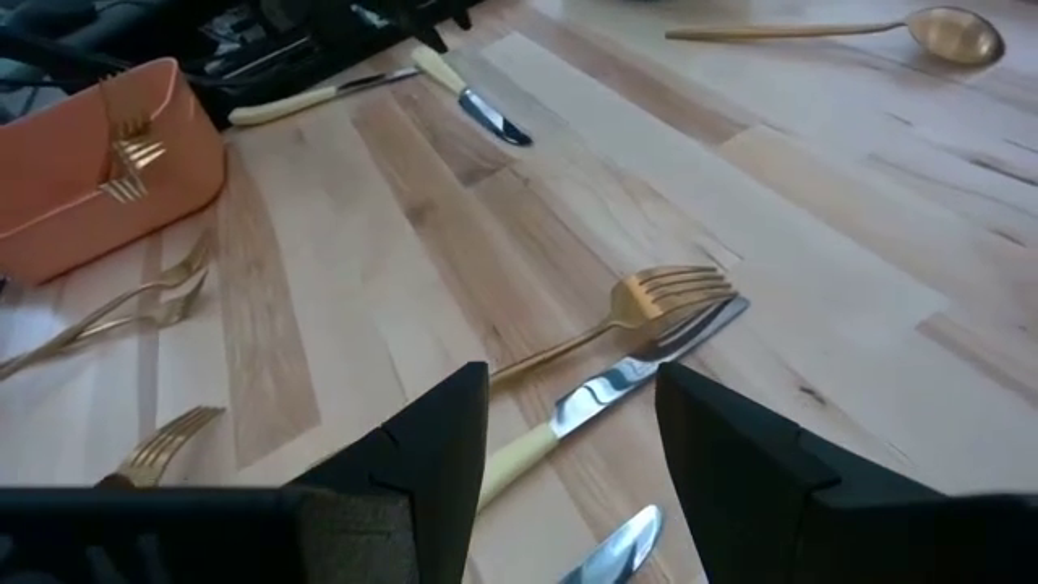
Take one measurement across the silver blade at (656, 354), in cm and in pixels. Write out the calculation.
Actual size ~ 10.5 cm
Opposite edges: (550, 424), (743, 298)
Size in pixels = sqrt((743 - 550)**2 + (424 - 298)**2) = 230 px
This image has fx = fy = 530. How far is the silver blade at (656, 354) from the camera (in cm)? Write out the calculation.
Depth = focal length * actual size / size in pixels = 530 * 10.5 / 230 = 24.2 cm
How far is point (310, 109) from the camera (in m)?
0.512
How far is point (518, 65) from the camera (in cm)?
45.3
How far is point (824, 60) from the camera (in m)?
0.342
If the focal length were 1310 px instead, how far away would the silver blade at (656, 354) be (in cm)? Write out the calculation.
Depth = focal length * actual size / size in pixels = 1310 * 10.5 / 230 = 59.8 cm
